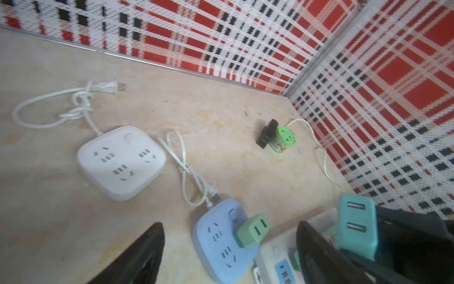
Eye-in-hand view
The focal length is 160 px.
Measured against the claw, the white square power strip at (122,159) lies left.
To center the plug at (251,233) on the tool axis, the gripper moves 0.032 m to the right and 0.128 m down.
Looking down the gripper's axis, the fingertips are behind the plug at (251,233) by 0.088 m.
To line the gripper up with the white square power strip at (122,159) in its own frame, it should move 0.164 m to the left and 0.046 m down.
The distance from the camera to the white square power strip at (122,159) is 0.245 m.
